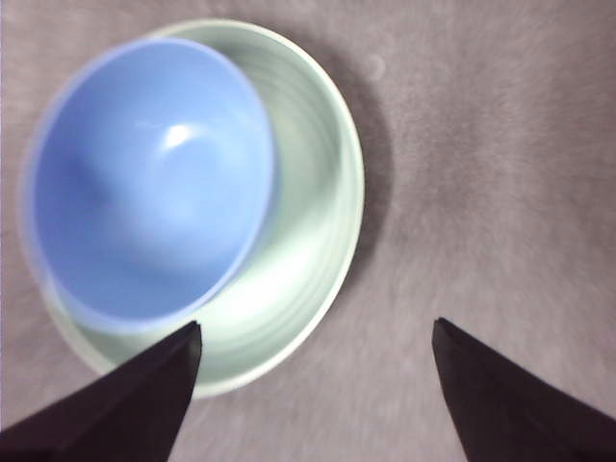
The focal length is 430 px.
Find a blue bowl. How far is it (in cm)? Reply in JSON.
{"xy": [150, 180], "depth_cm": 27.1}
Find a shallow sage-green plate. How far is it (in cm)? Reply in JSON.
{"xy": [272, 305], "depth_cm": 23.8}
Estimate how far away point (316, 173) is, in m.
0.241
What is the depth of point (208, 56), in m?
0.210
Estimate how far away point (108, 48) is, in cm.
30.0
